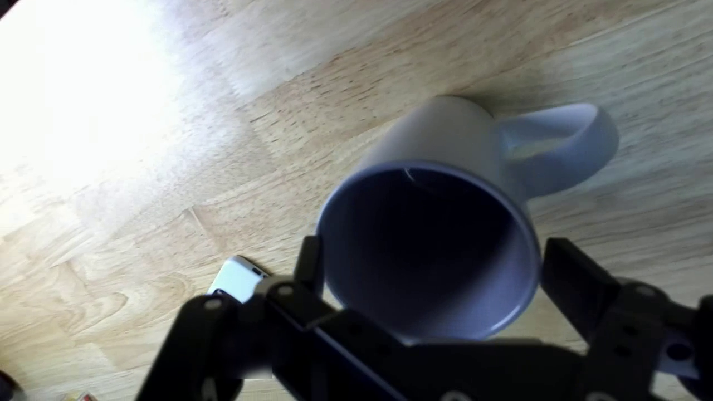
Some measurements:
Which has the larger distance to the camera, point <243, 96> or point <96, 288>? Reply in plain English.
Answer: Between point <243, 96> and point <96, 288>, the object deeper in the scene is point <96, 288>.
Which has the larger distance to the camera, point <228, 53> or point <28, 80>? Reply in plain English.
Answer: Between point <228, 53> and point <28, 80>, the object deeper in the scene is point <28, 80>.
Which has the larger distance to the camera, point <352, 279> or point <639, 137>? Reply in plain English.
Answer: Between point <352, 279> and point <639, 137>, the object deeper in the scene is point <639, 137>.
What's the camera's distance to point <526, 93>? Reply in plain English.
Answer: The estimated depth of point <526, 93> from the camera is 23.6 centimeters.
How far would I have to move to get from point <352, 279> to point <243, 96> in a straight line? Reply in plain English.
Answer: The Euclidean distance from point <352, 279> to point <243, 96> measures 17.0 centimeters.
